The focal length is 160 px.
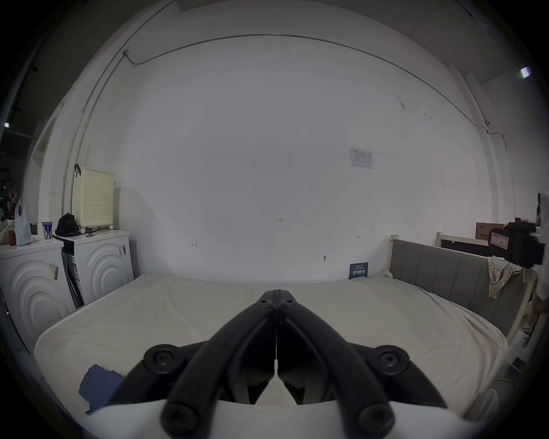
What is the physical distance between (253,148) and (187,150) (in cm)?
53.9

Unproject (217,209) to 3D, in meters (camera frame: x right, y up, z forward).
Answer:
(-0.416, 0.073, 1.130)

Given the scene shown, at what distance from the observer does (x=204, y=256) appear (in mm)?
1129

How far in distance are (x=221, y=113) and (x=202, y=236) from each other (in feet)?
3.283

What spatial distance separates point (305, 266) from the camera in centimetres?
116.0

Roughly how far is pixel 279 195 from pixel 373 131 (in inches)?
41.71

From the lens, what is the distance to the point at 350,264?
3.855ft

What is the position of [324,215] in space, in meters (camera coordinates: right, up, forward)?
(0.367, 0.032, 1.160)

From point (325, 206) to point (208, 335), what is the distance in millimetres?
1068

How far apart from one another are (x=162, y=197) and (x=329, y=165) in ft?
4.415

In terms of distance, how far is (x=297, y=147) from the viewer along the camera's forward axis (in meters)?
1.140

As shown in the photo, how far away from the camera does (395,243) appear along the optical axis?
1.063m

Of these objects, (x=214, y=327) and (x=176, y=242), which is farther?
(x=176, y=242)

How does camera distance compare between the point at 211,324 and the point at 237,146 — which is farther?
the point at 237,146

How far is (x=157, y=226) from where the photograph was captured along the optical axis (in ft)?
3.653

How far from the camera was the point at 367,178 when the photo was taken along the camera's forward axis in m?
1.168

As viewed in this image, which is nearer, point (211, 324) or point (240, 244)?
point (211, 324)

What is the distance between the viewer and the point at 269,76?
3.606 ft

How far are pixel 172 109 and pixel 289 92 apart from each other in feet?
3.540

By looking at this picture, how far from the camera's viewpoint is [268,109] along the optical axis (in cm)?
111.8

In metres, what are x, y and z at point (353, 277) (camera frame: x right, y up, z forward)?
(0.637, -0.470, 1.169)
